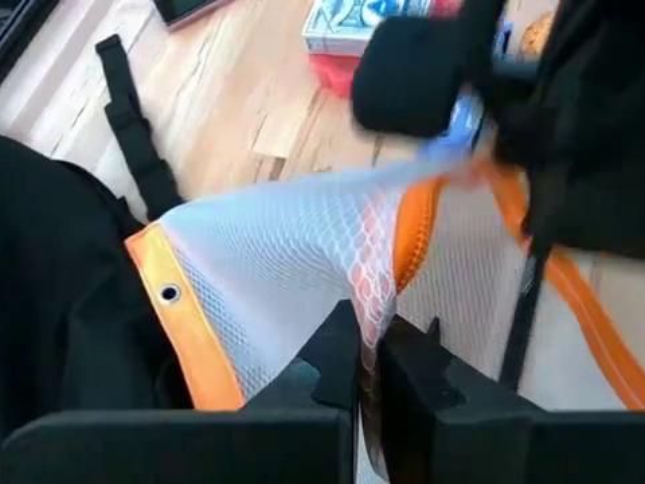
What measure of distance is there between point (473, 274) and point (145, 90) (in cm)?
34.3

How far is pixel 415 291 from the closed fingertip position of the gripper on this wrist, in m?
0.182

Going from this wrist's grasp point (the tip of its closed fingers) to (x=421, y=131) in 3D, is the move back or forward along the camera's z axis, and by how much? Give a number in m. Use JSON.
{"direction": "forward", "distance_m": 0.052}

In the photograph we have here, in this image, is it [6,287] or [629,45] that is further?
[6,287]

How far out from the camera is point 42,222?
11.53 inches

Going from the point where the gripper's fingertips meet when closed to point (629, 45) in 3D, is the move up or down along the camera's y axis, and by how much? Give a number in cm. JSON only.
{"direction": "up", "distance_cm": 7.2}

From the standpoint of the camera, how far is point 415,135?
164 mm

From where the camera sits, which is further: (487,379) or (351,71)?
(351,71)

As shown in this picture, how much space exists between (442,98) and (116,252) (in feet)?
0.765

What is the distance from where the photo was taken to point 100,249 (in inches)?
11.44

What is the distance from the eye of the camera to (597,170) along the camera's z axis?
10.8 centimetres

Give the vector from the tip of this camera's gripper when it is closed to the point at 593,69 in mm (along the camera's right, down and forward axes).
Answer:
(64, -68, 10)

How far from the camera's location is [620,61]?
4.48 inches

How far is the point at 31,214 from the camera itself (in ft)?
0.965

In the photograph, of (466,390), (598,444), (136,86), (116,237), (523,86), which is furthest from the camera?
(136,86)

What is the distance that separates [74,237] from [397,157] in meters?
0.233

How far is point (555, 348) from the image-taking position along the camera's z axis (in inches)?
9.92

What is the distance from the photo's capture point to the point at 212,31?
42.7 cm

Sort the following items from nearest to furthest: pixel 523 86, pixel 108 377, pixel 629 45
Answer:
pixel 629 45 < pixel 523 86 < pixel 108 377

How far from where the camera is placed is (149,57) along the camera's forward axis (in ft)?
1.424

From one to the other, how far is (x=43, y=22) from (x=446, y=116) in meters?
0.541

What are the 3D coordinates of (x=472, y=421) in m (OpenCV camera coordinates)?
(0.017, 0.020, 0.049)

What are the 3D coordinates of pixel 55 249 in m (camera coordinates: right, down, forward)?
(-0.177, 0.005, 0.288)

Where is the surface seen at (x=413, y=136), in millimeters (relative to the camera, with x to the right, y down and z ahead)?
(35, -40, 165)

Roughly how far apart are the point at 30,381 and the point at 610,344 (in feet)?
1.120

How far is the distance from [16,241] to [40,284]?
0.034 meters

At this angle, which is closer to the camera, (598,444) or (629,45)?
(598,444)
